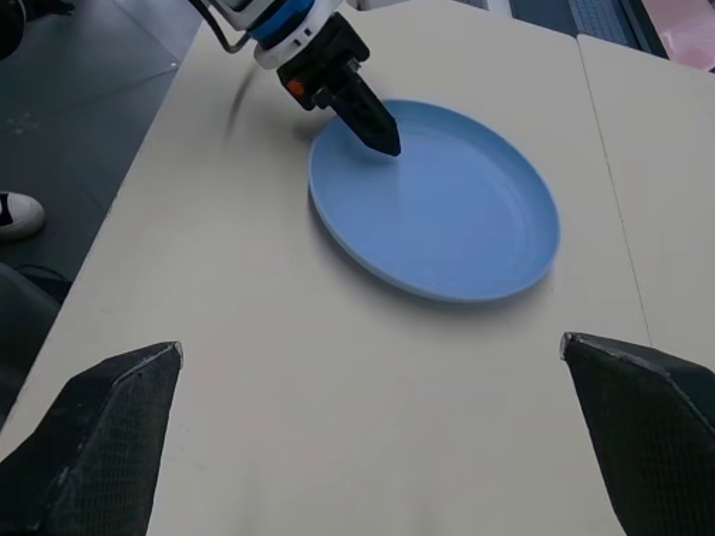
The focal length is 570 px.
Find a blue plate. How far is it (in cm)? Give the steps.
Position in the image: (435, 199)
Endpoints: (309, 157), (557, 247)
Apparent size = √((557 - 309)² + (247 - 157)²) = 264 px
Actual size ≈ 18.3 cm
Depth = focal length · actual size / apparent size = 570 · 18.3 / 264 = 39.5 cm
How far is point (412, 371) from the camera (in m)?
0.337
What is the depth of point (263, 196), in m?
0.396
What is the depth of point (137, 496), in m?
0.081
